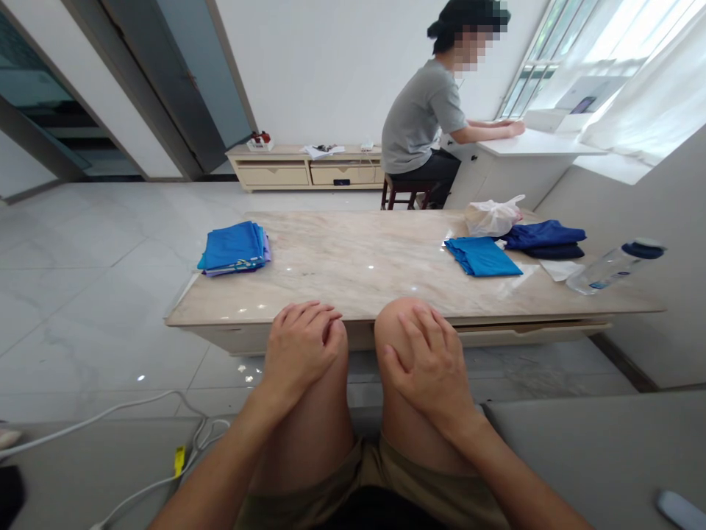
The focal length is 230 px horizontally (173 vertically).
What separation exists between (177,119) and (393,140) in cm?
233.3

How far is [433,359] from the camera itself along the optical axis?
293mm

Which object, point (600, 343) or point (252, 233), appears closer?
point (252, 233)

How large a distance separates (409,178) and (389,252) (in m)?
0.816

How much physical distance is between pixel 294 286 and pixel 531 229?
2.881 feet

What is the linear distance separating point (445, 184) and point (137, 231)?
7.336 feet

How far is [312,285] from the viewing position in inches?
26.63

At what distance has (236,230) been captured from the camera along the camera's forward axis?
2.549ft

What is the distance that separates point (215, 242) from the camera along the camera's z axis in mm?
743

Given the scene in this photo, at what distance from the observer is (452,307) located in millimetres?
600

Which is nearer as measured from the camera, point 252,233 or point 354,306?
point 354,306

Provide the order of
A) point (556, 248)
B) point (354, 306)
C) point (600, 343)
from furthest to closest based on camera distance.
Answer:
point (600, 343) → point (556, 248) → point (354, 306)

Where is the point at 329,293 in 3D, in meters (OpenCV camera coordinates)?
(-0.067, 0.108, 0.648)

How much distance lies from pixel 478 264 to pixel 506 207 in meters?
0.300

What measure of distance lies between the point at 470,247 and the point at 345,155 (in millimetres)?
1695

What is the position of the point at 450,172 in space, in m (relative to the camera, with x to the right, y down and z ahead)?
(0.572, -0.722, 1.334)

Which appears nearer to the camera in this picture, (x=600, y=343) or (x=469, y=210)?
(x=469, y=210)

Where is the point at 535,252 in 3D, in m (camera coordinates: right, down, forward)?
(0.625, -0.058, 0.773)

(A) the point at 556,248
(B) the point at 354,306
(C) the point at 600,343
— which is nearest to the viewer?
(B) the point at 354,306

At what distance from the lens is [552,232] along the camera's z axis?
79.5cm

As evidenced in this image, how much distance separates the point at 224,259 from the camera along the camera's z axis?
69.8 cm

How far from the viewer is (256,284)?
690 mm

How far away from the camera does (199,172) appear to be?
8.574 ft
